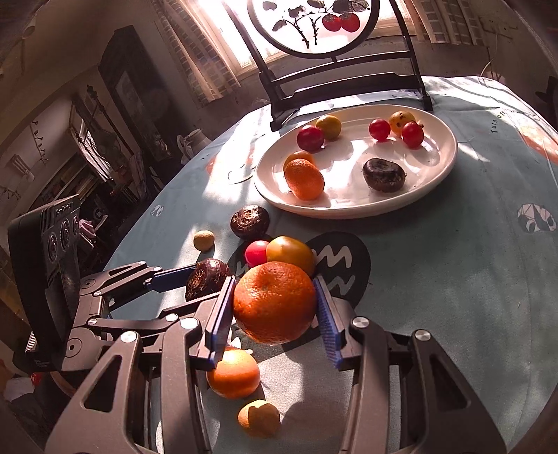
[request] Which would be the incorrect pick if the instruction was 'take the one on the left in this view', the dark brown fruit at pixel (x=384, y=175) or the yellow-orange tomato at pixel (x=235, y=377)?
[reply] the dark brown fruit
[request] Would rotating the camera to the left push the dark brown fruit at pixel (x=384, y=175) further from the centre of view?
[reply] yes
[request] For a time-of-flight sensor at the lens, would the yellow-orange tomato at pixel (x=235, y=377) or the dark brown fruit at pixel (x=384, y=175) return its echo later? Answer the dark brown fruit at pixel (x=384, y=175) or the yellow-orange tomato at pixel (x=235, y=377).
[reply] the dark brown fruit
[request] If you set aside whichever of the dark brown fruit at pixel (x=384, y=175) and the yellow-orange tomato at pixel (x=235, y=377) is farther from the camera, is the yellow-orange tomato at pixel (x=235, y=377) what remains?
[reply] yes
